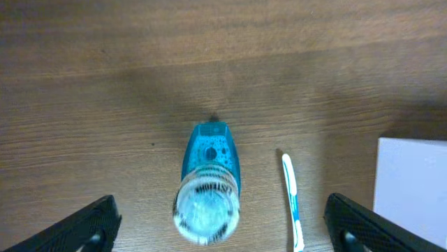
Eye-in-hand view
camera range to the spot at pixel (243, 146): 27.6 centimeters.
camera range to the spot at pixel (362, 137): 27.4 centimeters.
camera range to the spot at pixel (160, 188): 28.0 centimeters.
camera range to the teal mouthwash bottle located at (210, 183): 10.3 centimeters.
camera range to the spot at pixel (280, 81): 27.3 centimeters.
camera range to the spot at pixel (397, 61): 27.1 centimeters.
